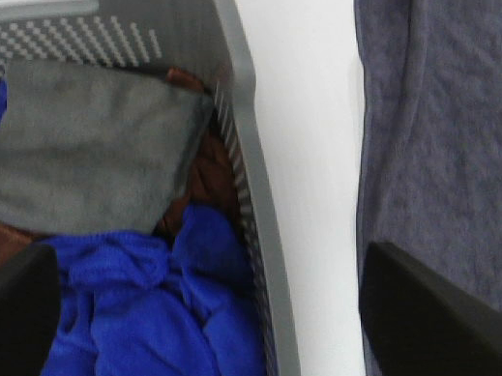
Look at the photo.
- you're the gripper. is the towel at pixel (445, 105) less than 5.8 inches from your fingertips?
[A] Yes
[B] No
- [B]
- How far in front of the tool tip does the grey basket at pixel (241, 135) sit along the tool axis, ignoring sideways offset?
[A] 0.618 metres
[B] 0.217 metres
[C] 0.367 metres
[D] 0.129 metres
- [D]
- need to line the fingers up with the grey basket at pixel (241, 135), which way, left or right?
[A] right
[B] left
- [A]
